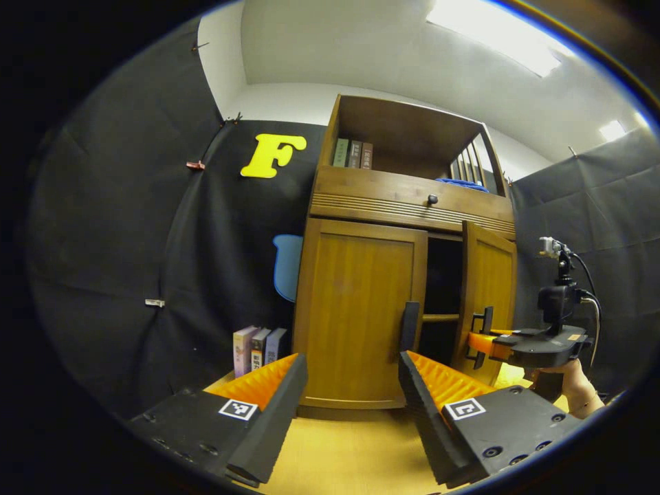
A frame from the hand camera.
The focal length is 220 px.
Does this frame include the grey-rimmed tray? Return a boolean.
False

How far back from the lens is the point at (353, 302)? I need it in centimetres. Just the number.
44.7

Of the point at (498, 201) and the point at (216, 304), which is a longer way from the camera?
point at (216, 304)

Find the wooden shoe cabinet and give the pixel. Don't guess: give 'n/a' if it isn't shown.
(394, 207)

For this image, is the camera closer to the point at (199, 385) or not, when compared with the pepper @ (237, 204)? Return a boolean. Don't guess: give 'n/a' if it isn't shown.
n/a

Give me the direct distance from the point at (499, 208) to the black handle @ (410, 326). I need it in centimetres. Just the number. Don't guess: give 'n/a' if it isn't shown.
44.6

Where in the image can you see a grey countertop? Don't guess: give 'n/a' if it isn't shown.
n/a

